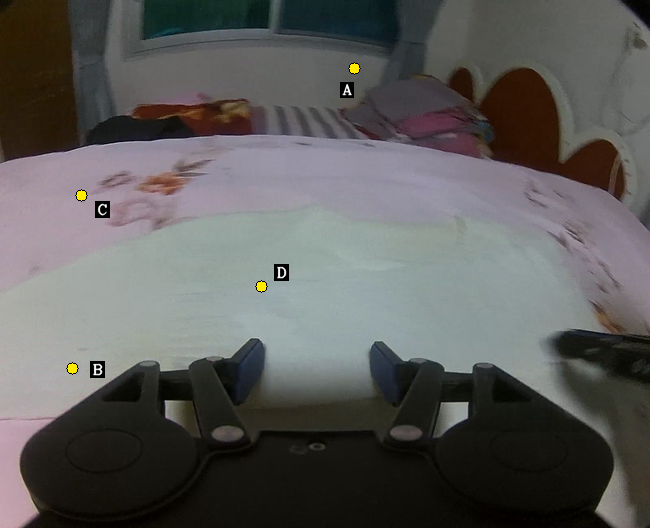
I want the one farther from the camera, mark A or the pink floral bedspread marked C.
mark A
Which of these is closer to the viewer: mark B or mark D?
mark B
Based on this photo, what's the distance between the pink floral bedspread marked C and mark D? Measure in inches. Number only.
8.9
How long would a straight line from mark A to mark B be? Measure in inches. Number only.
70.8
